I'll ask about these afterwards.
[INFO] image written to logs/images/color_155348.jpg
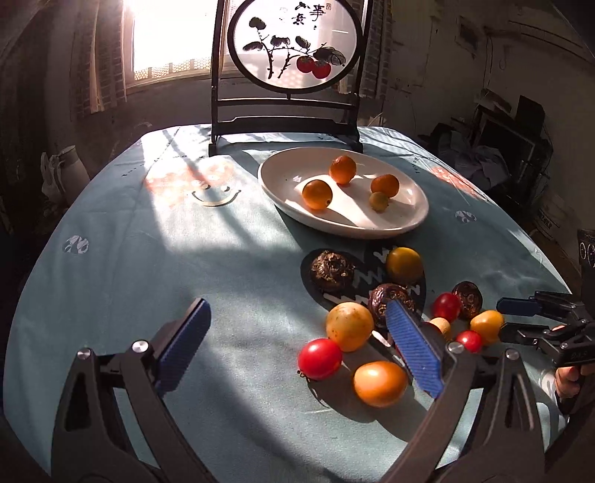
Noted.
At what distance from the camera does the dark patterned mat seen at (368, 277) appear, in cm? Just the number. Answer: 22.6
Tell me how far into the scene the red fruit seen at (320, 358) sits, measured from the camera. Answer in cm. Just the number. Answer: 13.8
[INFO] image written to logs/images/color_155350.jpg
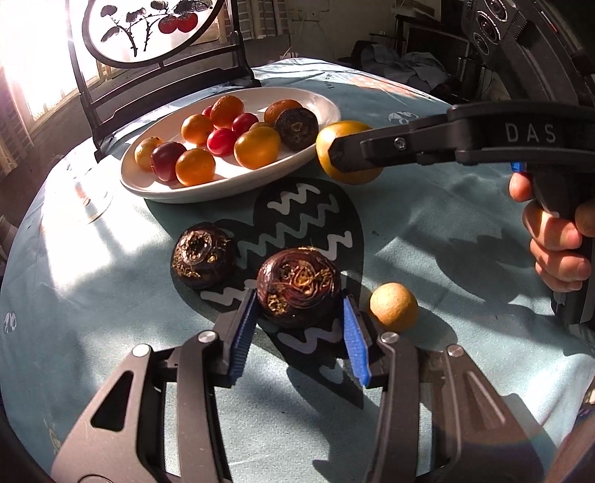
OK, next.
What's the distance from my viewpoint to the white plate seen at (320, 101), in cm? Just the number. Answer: 25.2
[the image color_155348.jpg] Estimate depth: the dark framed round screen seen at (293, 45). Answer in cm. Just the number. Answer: 38.2
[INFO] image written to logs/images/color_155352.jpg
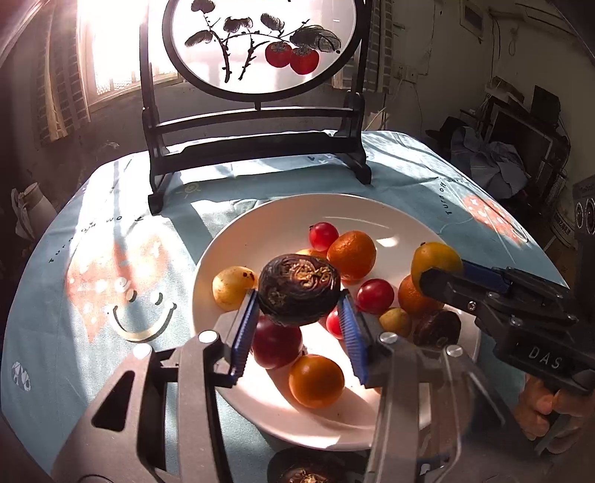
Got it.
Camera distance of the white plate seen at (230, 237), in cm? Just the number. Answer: 21.6
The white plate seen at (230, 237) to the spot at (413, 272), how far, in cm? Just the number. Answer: 16.4
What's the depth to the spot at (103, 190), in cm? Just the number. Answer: 32.3
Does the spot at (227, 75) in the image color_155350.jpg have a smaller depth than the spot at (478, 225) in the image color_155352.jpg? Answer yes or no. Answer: No.
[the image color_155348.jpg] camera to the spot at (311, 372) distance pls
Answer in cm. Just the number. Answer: 13.5
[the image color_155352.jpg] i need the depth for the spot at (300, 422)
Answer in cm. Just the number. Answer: 10.8
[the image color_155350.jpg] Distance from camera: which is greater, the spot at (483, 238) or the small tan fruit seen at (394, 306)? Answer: spot at (483, 238)
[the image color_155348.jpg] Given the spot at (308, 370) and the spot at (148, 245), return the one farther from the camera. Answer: spot at (148, 245)
